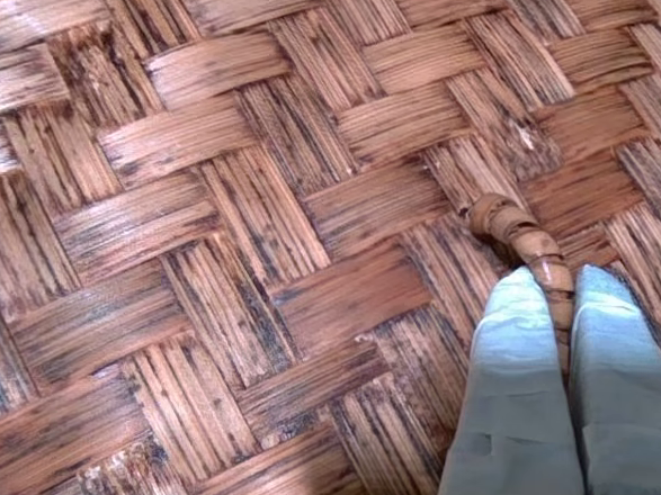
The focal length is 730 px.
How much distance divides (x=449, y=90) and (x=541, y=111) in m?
0.02

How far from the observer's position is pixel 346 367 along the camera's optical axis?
0.487 ft

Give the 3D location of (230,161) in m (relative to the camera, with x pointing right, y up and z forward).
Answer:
(-0.020, 0.018, 0.164)

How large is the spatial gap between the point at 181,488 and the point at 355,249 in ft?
0.19

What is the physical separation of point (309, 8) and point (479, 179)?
58 mm

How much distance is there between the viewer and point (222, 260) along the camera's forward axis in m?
0.15

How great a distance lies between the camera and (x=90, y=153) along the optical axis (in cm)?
16.3

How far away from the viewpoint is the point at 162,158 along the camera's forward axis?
0.16 metres

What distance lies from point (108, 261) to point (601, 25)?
5.21 inches

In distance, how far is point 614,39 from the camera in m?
0.18

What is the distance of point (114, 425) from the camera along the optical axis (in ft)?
0.47

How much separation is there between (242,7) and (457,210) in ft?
0.23

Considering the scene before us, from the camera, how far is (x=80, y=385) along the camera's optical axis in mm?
145

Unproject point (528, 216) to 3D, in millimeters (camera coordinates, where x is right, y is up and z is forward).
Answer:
(44, 7, 158)

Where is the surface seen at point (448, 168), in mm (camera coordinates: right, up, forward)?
(27, 18, 167)

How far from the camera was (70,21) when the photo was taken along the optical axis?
174mm

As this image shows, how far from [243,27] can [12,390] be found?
0.09m

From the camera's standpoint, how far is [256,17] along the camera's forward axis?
179 millimetres
